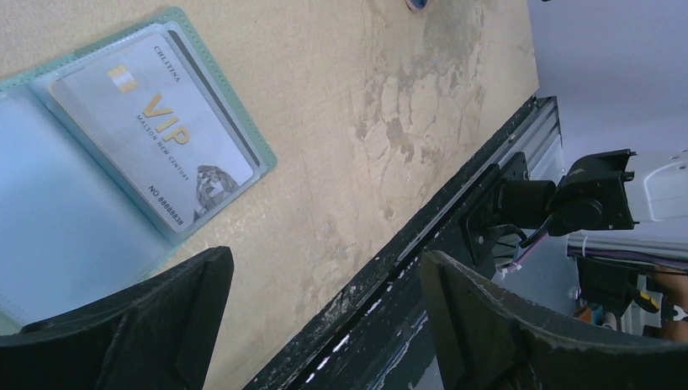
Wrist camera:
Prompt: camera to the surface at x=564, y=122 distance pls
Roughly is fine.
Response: 660 mm

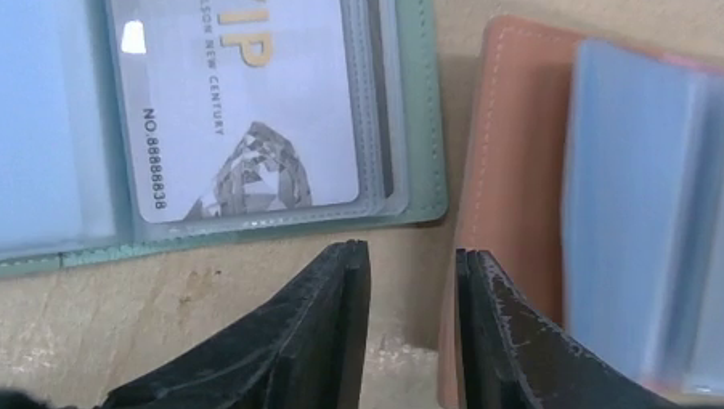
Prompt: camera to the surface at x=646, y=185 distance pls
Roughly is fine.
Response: 191 mm

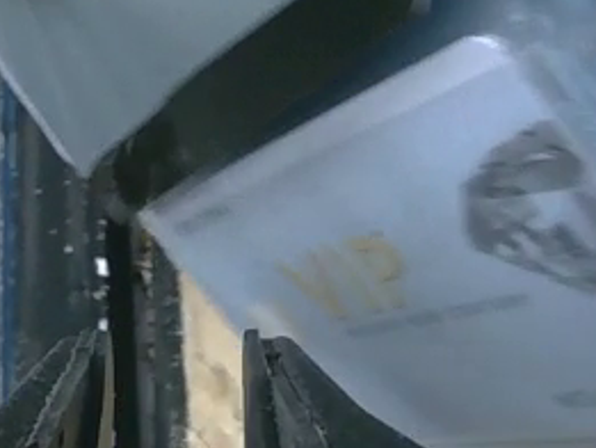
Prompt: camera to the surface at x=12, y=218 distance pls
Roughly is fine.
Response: 342 mm

